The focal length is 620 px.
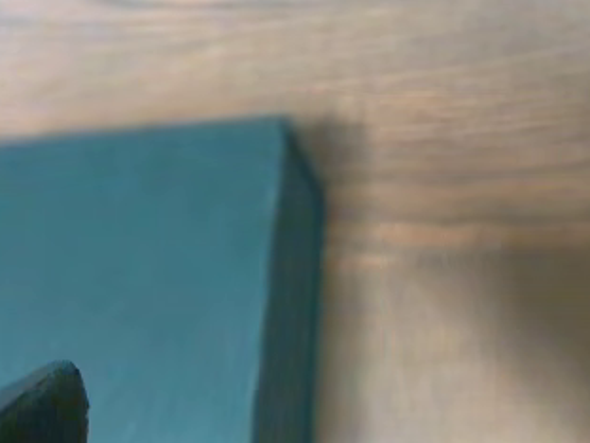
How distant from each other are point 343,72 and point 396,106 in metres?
0.05

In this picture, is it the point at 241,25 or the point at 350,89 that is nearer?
the point at 350,89

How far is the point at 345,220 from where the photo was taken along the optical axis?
0.35 metres

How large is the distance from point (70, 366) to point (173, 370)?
0.16 m

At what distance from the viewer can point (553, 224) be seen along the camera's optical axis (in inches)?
12.49

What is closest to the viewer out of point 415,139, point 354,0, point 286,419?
point 286,419

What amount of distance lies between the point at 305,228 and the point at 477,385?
0.376ft

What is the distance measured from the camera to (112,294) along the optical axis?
10.88 inches

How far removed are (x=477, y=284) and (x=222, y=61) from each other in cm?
23.8

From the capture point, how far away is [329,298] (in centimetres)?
33.7

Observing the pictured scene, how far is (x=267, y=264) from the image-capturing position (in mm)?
261

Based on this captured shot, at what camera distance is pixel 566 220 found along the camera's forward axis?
1.037 ft

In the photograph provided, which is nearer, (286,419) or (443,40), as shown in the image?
(286,419)

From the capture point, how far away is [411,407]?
30.2 cm

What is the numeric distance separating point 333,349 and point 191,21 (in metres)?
0.27

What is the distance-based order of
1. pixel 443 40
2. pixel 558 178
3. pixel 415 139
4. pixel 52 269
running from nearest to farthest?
pixel 52 269, pixel 558 178, pixel 415 139, pixel 443 40

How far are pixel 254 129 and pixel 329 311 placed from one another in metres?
0.11

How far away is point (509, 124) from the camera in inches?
13.78

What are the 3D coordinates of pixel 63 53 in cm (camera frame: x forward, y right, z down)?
(48.1, -17.3, -12.7)

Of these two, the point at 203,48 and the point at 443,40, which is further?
the point at 203,48

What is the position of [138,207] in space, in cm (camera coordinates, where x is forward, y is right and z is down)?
(29.3, -7.0, -0.7)

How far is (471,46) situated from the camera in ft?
1.25

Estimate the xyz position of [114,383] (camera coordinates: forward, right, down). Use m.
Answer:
(0.259, -0.070, 0.064)
